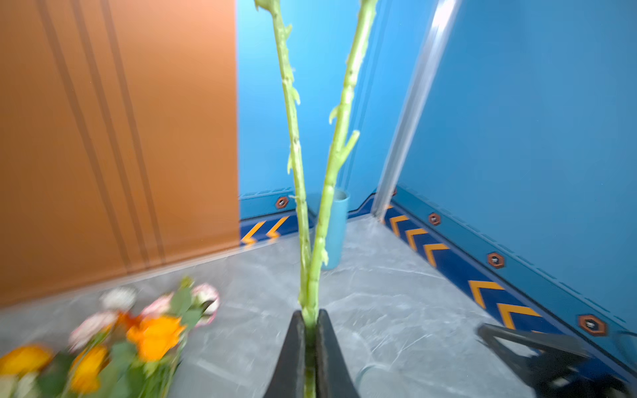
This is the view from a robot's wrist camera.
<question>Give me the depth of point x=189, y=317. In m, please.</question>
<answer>0.403 metres</answer>
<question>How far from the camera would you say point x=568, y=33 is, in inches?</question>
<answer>18.5 inches</answer>
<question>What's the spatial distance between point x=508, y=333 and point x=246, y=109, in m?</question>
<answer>0.560 metres</answer>
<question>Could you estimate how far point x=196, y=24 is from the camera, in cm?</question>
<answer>41.1 centimetres</answer>
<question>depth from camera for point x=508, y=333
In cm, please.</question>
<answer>21.6 centimetres</answer>
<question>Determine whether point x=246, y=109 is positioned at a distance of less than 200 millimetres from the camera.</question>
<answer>no</answer>
